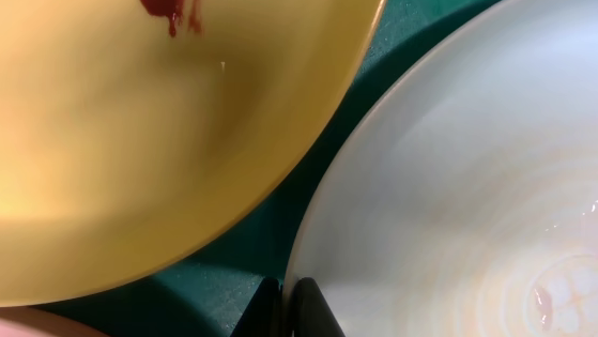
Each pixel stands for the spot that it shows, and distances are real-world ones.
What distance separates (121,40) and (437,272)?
10.7cm

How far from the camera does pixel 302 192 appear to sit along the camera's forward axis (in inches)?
3.96

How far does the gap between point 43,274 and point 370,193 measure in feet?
0.286

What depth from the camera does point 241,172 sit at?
86 millimetres

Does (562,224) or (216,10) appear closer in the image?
(216,10)

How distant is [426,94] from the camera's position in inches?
3.63

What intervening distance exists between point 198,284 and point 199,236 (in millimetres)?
31

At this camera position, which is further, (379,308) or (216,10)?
(379,308)

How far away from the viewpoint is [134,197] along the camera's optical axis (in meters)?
0.092

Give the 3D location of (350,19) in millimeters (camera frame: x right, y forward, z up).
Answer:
(11, 77, 33)

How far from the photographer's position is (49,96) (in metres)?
0.087

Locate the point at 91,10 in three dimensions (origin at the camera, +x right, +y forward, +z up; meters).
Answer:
(-0.050, 0.082, 0.038)

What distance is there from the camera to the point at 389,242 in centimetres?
10.0

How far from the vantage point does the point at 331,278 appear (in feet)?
0.331

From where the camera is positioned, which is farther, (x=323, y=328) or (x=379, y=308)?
(x=379, y=308)

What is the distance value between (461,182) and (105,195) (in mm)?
98

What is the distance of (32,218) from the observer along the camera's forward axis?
92 millimetres

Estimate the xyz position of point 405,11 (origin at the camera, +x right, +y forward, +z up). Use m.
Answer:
(0.028, 0.093, 0.042)

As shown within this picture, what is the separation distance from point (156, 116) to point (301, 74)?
0.039m

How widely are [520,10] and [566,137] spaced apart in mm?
38

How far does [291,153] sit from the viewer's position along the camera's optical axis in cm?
7.8
